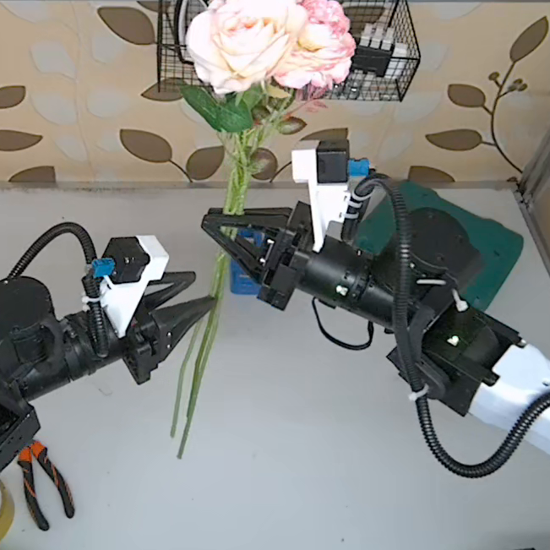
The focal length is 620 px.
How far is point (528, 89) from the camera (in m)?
1.091
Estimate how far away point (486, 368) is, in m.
0.501
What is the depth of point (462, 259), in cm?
47.6
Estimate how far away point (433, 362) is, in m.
0.509
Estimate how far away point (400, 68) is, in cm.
85.2
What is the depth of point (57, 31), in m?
1.014
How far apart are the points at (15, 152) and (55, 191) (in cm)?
10.5
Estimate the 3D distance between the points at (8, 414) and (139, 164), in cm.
78.0
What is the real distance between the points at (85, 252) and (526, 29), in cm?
86.8
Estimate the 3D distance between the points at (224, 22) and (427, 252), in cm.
22.9
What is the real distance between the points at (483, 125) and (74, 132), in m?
0.757
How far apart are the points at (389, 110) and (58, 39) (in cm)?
59.7
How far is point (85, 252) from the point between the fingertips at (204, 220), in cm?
12.2
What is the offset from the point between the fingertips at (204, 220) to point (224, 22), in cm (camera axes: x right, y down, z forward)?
1.1, -13.2, -15.2
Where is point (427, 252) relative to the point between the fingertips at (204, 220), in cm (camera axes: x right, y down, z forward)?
16.9, 2.9, -11.0
